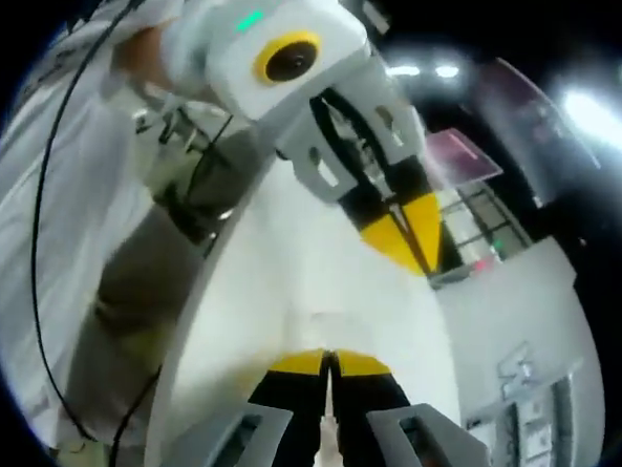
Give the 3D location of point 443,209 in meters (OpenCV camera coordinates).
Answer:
(2.684, -0.531, 3.957)

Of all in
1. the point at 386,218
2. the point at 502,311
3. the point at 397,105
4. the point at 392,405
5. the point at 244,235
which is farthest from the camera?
the point at 502,311

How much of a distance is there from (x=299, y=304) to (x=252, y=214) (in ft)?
0.226

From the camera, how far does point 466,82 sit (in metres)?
0.525

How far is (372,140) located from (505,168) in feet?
15.226

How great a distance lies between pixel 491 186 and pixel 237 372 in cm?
505.6

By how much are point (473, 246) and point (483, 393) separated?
8.364 feet

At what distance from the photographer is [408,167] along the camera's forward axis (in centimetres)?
9.7

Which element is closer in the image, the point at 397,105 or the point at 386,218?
the point at 397,105

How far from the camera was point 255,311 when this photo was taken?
114 mm

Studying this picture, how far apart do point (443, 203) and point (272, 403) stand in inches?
192.06

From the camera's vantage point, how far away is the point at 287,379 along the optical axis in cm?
7.3

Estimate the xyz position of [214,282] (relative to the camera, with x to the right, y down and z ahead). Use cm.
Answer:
(-4.8, 2.4, 10.1)

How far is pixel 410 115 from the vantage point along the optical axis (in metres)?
0.087

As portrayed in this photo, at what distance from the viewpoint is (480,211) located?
3379 millimetres

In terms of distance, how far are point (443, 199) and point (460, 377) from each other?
3.444 metres

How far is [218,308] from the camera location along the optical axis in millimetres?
97

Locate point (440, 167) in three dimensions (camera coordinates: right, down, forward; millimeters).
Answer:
(400, -214, 592)

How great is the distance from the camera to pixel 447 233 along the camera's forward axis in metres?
3.086

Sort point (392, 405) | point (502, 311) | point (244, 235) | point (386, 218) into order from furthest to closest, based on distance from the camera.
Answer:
point (502, 311)
point (244, 235)
point (386, 218)
point (392, 405)

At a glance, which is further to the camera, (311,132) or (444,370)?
(444,370)

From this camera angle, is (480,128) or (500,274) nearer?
(500,274)

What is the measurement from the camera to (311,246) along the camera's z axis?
190mm
